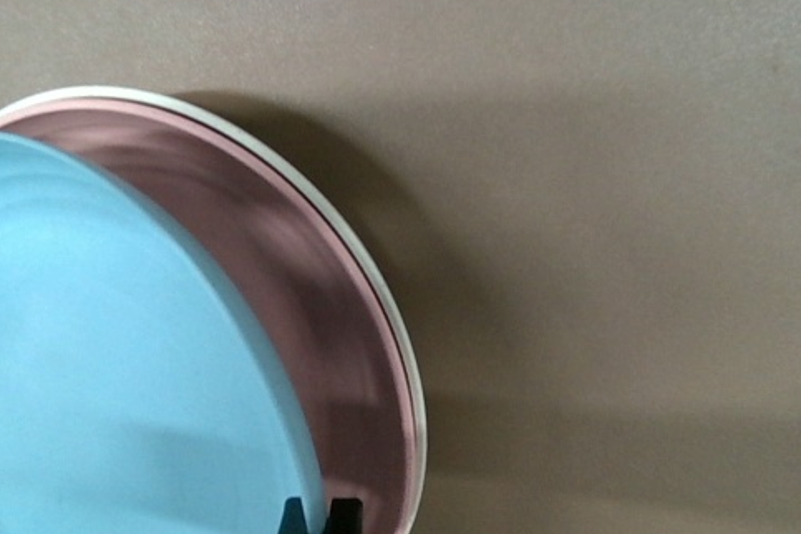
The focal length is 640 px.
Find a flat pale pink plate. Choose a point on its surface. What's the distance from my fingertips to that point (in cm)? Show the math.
Where the fingertips would meet: pixel (325, 529), depth ≈ 16.4 cm
Flat pale pink plate: pixel (339, 342), depth ≈ 17.9 cm
Forward = object depth - fingertip depth = 17.9 - 16.4 = 1.5 cm
Right of the fingertips ≈ 0.3 cm
Down from the fingertips ≈ -4.7 cm
Straight-line distance = √(forward² + right² + down²) = √(1.5² + 0.3² + (-4.7)²) = 4.9 cm
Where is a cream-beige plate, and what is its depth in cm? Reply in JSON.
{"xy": [397, 332], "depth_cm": 16.9}
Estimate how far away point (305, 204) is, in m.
0.162
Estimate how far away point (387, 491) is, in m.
0.180
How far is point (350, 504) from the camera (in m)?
0.154
